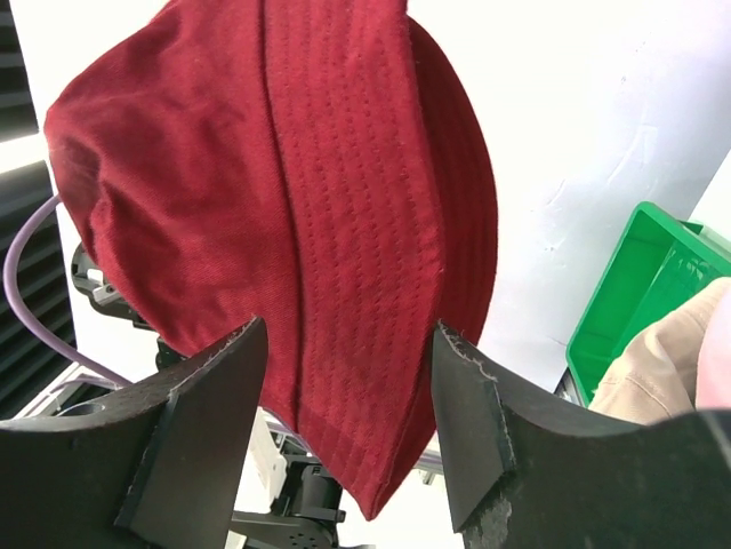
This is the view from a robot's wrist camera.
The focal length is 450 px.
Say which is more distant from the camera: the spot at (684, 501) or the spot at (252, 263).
spot at (252, 263)
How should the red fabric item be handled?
Grip it gently by a folded edge so the fabric isn't stretched or snagged.
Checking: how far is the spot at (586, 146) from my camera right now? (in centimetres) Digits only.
57.4
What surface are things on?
A smooth white surface
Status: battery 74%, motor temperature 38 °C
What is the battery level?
74%
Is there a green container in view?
Yes, there is a green container on the right.
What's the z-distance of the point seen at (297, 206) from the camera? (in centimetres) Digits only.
14.7
